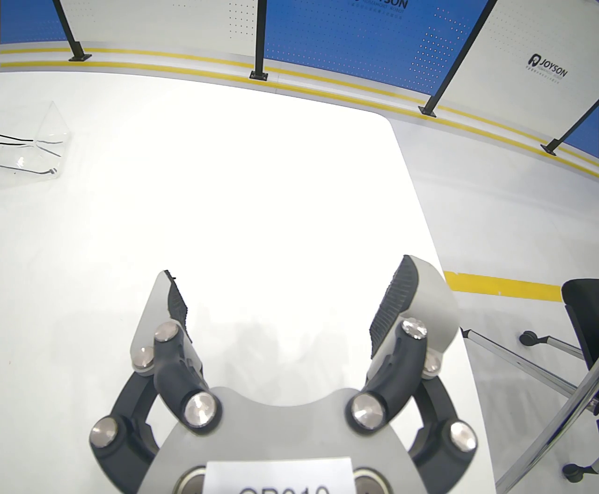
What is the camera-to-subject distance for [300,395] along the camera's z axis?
16.5cm

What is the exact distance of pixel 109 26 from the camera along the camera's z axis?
44.93 inches

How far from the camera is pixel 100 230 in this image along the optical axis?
0.219 metres

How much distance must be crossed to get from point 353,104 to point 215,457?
77.37 inches

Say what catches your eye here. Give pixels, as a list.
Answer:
- black chair [580, 299]
- zip ties [32, 156]
- clear holder [42, 139]

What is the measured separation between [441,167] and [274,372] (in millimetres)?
1810

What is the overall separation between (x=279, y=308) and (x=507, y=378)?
3.998ft

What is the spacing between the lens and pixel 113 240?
8.49 inches

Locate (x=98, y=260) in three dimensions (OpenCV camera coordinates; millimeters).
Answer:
(-179, 18, 203)

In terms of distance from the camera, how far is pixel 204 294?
198mm

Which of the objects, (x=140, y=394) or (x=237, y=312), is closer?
(x=140, y=394)

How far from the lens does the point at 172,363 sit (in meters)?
0.069

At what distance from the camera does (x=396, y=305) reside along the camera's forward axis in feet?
0.291

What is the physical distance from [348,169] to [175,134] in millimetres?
248

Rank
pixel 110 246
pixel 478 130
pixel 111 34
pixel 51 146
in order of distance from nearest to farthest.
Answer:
pixel 110 246 → pixel 51 146 → pixel 111 34 → pixel 478 130

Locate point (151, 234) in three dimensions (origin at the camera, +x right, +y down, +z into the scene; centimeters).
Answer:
(-14.1, -0.7, 22.4)

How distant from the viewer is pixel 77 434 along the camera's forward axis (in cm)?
13.4

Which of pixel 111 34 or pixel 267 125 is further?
pixel 111 34
